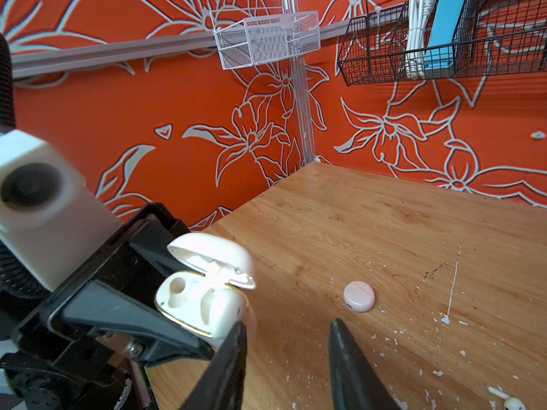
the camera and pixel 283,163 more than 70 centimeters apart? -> Yes
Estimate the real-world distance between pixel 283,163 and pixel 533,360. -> Approximately 76.3 centimeters
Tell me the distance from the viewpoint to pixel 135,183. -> Approximately 59.7 centimeters
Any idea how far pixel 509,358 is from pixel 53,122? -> Approximately 81.3 centimeters
